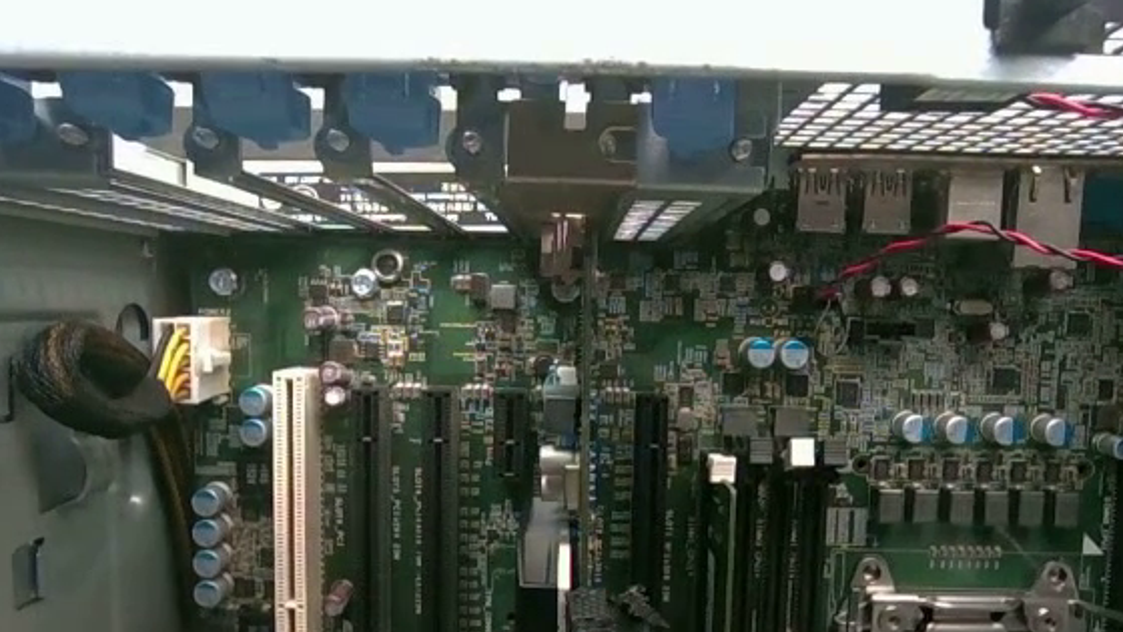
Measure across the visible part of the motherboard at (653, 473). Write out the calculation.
Actual size ≈ 27.3 cm
Edges: (198, 458), (1113, 490)
Size in the image = √((1113 - 198)² + (490 - 458)²) = 916 px
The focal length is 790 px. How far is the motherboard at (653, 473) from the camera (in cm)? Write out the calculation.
Depth = focal length × actual size / size in the image = 790 × 27.3 / 916 = 23.5 cm
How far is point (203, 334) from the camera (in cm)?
21.5
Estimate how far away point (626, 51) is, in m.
0.08
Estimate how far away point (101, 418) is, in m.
0.17
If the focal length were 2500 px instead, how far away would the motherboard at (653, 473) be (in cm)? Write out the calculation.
Depth = focal length × actual size / size in the image = 2500 × 27.3 / 916 = 74.5 cm
